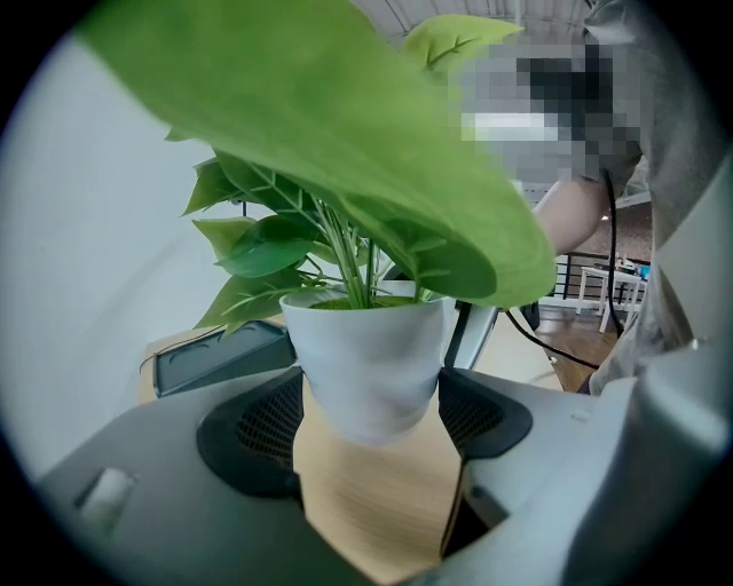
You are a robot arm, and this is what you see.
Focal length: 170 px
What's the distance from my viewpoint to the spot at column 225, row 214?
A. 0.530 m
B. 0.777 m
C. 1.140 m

A. 0.530 m

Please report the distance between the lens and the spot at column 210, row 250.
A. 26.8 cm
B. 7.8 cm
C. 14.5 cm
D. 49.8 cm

D. 49.8 cm

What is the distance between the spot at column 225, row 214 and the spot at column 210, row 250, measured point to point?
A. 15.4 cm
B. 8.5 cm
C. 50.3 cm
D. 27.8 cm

A. 15.4 cm

